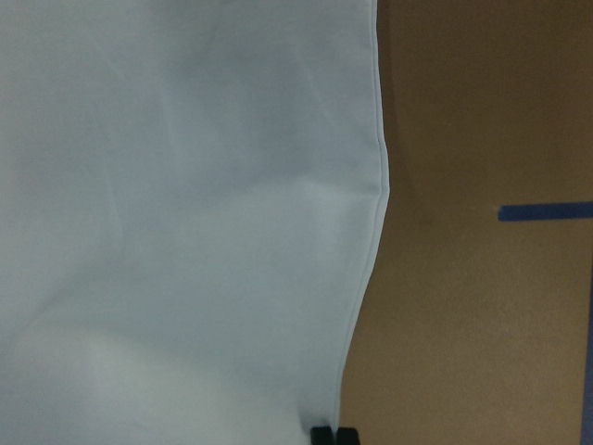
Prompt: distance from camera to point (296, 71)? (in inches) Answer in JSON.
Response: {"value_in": 10}

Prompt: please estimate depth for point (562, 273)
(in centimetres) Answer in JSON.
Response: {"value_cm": 24}

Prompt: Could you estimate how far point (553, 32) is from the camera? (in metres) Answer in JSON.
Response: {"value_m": 0.22}

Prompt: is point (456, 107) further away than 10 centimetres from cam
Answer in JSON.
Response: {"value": true}

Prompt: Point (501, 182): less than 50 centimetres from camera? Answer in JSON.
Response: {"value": true}

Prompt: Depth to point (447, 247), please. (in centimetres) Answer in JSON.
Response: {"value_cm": 25}

